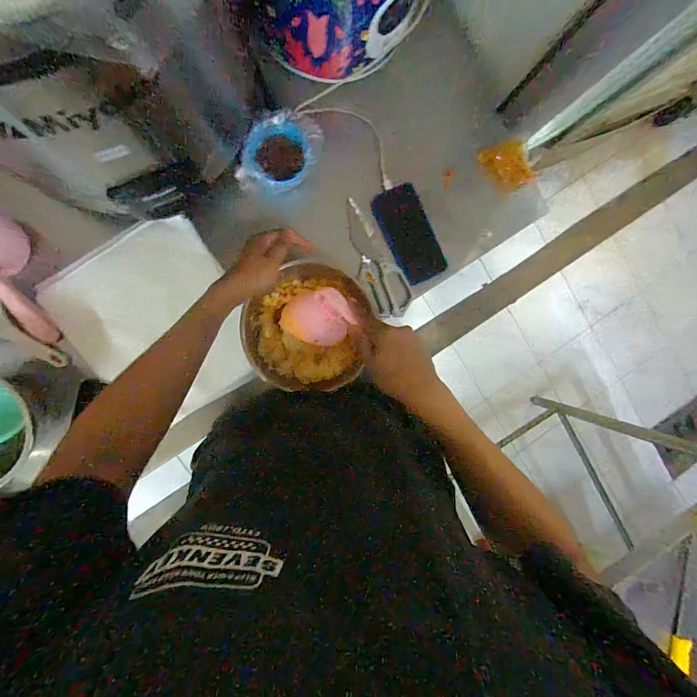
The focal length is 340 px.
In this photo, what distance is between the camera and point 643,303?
1588mm

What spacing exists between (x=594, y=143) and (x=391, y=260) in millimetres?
1541

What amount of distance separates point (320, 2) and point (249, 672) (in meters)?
0.729

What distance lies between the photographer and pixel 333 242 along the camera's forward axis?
24.66 inches

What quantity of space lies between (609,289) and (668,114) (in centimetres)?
69.3

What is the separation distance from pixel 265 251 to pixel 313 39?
0.281 m

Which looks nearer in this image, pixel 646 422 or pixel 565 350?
pixel 565 350

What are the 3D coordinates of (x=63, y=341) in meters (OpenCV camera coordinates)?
(-0.443, -0.010, 0.527)

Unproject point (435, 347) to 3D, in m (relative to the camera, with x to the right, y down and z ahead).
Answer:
(0.403, -0.005, 1.567)

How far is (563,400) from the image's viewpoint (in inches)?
65.05

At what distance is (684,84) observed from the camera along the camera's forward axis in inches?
50.69

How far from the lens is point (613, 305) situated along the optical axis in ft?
5.598

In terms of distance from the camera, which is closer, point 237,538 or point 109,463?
point 237,538

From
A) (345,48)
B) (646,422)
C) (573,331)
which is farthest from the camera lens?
(646,422)

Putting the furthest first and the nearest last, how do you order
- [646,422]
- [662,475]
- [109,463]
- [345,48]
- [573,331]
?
[646,422] → [662,475] → [573,331] → [345,48] → [109,463]

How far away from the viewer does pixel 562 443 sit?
150.7cm

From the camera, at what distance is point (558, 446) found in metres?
1.526

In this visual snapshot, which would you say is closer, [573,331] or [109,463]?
[109,463]

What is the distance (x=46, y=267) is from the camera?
0.539 m

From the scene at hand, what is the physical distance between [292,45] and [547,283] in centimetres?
151.3

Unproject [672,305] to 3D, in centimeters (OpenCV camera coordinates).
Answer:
(145.0, -19.4, 151.6)

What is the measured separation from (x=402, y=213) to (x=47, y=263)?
0.580 m

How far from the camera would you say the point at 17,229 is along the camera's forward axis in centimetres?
49.8
